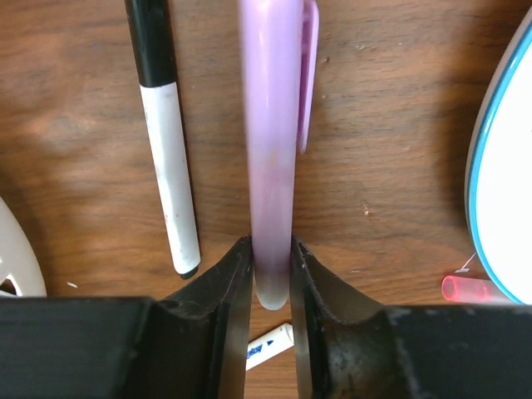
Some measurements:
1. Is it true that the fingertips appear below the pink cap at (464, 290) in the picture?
No.
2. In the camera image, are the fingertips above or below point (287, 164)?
In the camera image, the fingertips are below point (287, 164).
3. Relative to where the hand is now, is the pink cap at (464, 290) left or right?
My answer: right.
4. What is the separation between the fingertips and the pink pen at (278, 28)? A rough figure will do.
Looks like 10 centimeters.
